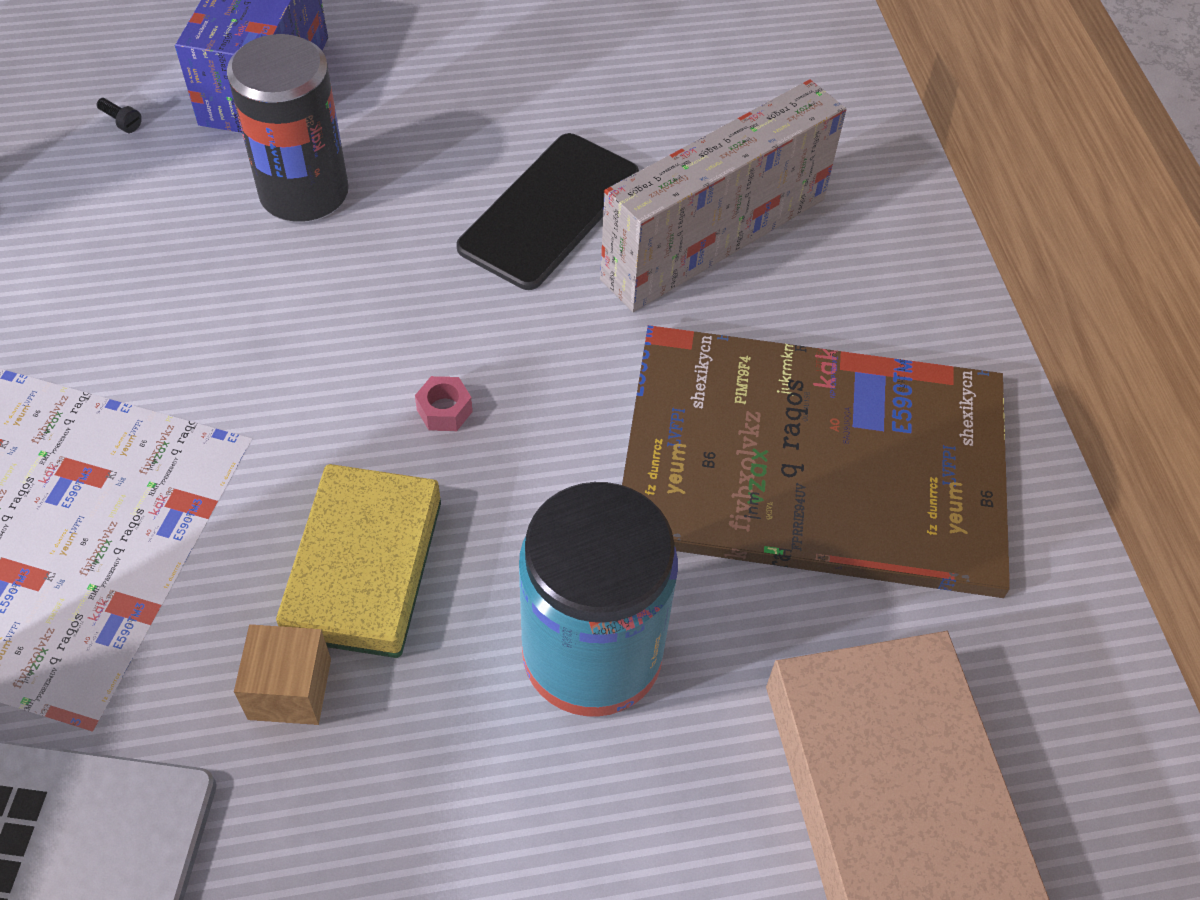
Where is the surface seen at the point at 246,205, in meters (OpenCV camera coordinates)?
(-0.261, -0.180, 0.966)

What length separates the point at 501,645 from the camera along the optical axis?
0.778m

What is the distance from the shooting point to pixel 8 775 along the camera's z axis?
712 mm

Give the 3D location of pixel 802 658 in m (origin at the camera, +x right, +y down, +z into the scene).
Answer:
(0.114, 0.117, 0.737)

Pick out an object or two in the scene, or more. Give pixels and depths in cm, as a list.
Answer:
- book (824,460): 84.3 cm
- jar (596,597): 64.8 cm

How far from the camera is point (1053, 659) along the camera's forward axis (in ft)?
2.575

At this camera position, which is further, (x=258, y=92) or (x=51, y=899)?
(x=258, y=92)

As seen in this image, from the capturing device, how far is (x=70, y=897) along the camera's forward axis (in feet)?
2.225

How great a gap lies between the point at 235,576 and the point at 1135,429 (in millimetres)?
556

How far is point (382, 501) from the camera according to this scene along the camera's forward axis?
31.48 inches

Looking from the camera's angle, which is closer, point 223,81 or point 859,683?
point 859,683

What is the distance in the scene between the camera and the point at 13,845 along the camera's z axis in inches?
27.19

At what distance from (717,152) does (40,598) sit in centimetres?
51.5

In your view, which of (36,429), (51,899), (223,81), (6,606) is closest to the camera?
(51,899)

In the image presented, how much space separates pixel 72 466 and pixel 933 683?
0.547 meters

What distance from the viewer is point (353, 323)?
90.8cm

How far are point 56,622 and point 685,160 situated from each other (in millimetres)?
492

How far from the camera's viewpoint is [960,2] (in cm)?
96.0
